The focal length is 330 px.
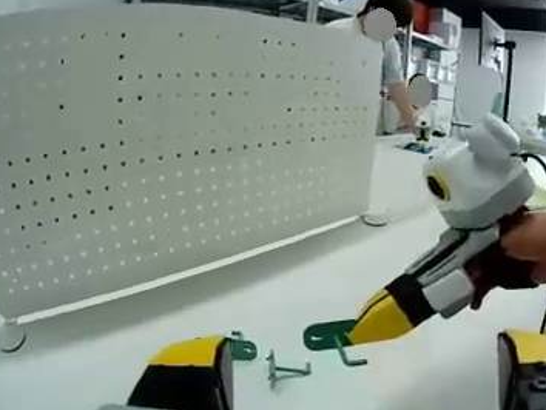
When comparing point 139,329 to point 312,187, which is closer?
point 139,329

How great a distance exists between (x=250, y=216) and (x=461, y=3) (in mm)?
5639

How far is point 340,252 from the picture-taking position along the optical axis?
0.538 m

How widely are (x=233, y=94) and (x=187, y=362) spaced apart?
0.401m

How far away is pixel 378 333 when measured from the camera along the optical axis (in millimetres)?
212

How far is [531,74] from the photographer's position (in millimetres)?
3913

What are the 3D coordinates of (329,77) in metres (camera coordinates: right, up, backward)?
(0.088, 0.214, -0.516)

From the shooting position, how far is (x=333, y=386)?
11.06 inches

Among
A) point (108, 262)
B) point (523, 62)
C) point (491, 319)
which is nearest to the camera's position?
point (491, 319)

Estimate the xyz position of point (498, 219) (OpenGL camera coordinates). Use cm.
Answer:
(15.7, -1.3, -19.0)

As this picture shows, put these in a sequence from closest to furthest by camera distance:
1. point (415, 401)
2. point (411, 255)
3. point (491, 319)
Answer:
1. point (415, 401)
2. point (491, 319)
3. point (411, 255)

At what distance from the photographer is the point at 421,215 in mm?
673

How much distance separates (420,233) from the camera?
1.938 ft

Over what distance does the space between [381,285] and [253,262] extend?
0.201m

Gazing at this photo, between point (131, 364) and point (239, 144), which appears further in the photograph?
point (239, 144)

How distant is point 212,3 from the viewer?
100.17 inches

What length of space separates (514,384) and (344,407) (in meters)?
0.233

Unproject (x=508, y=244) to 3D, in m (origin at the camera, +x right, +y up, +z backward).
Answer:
(0.165, -0.031, -0.187)

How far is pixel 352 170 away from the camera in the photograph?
61.8 cm

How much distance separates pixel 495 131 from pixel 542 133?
3.707 metres

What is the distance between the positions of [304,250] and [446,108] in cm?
473.4

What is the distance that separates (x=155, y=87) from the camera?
37.2 centimetres

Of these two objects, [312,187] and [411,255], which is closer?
[411,255]
